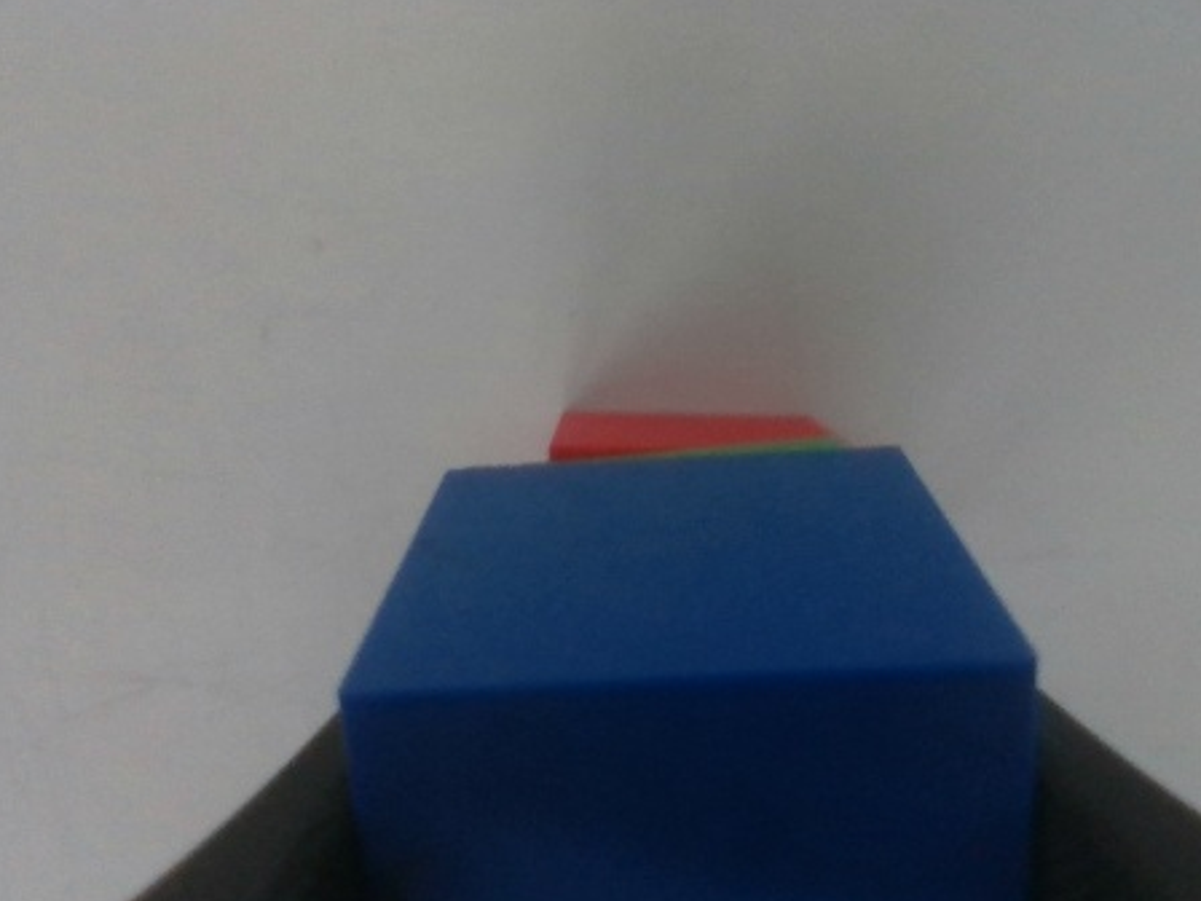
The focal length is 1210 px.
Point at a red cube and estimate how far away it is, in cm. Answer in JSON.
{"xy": [687, 433], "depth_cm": 24.4}
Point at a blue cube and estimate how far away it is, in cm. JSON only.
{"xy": [692, 685], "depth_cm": 9.9}
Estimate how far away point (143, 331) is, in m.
0.237
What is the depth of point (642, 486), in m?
0.144
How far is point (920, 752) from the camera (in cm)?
10.0
